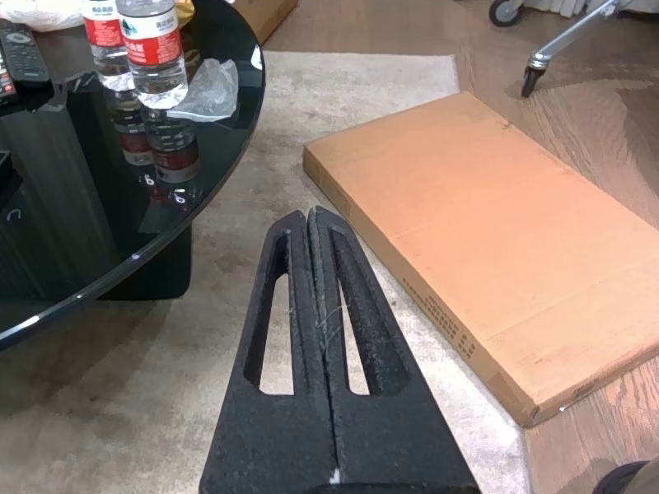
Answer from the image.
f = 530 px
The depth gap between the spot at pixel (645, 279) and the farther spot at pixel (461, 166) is 17.6 cm.
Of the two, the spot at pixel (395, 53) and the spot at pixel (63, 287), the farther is the spot at pixel (395, 53).
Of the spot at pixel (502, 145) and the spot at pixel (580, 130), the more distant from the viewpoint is the spot at pixel (580, 130).
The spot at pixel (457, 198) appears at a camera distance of 109.8 cm.
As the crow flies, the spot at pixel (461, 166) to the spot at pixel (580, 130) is 48.1 cm.
